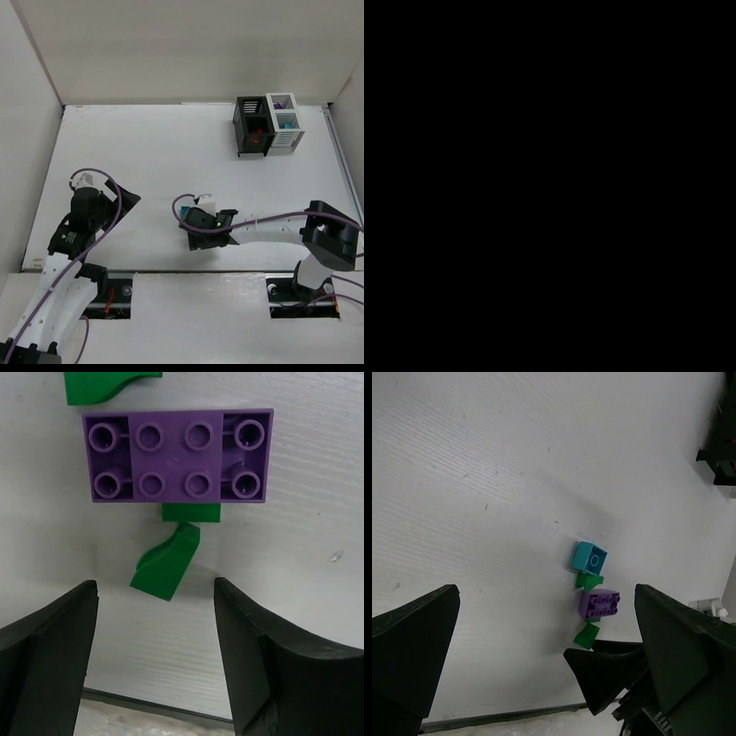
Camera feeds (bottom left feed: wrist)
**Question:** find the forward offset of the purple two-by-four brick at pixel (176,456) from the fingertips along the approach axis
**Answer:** Estimated 1.1 centimetres.

